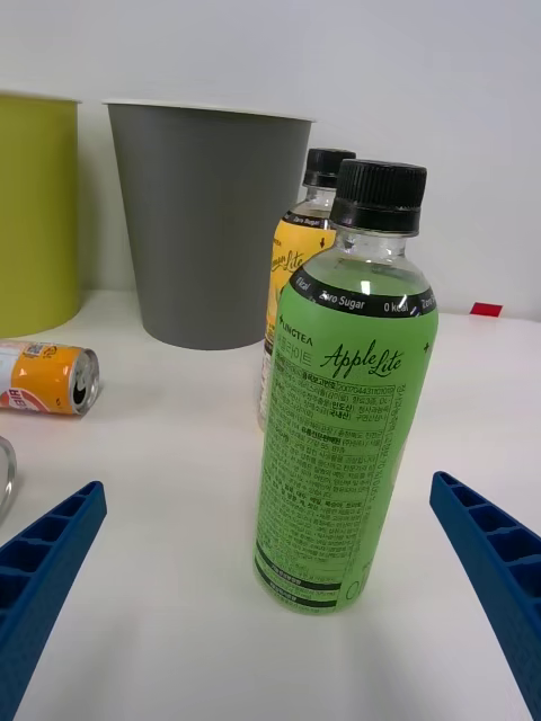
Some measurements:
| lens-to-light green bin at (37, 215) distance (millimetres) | 428 |
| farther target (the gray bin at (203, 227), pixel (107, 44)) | pixel (107, 44) |
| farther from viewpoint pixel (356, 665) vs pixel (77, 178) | pixel (77, 178) |
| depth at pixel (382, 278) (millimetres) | 152 |
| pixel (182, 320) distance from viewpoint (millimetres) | 456 |
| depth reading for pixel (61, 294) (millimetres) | 489 |
